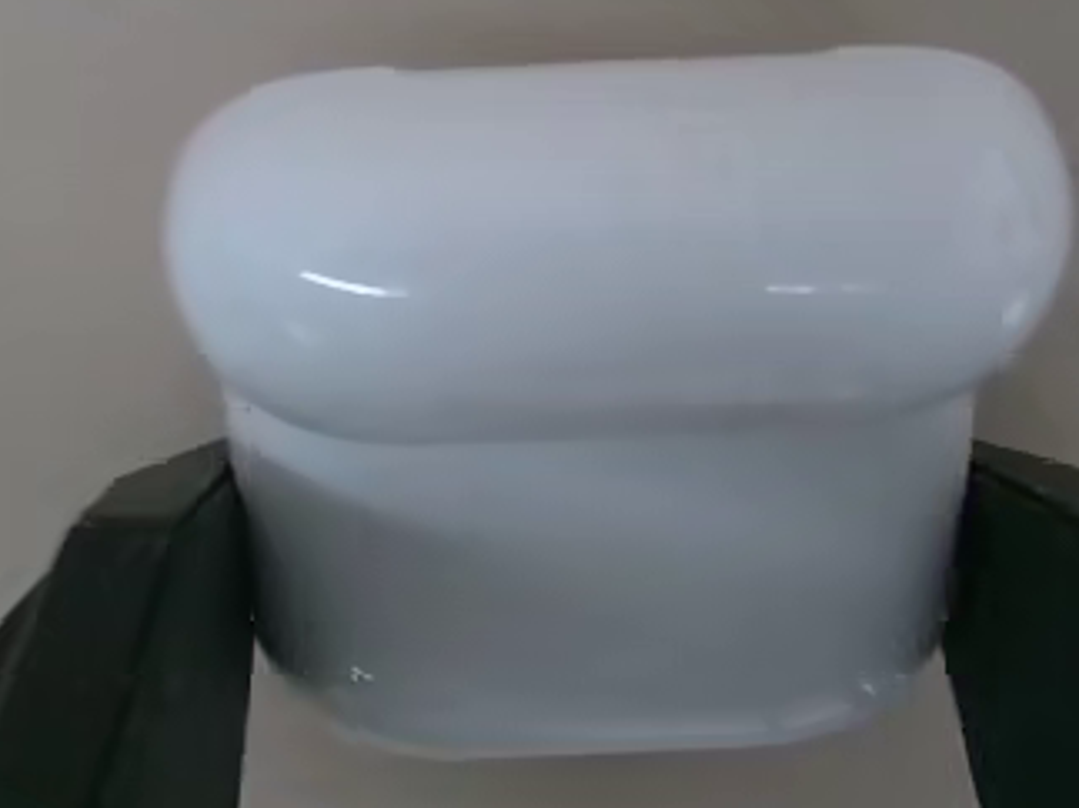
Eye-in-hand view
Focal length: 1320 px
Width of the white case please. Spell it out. Five centimetres
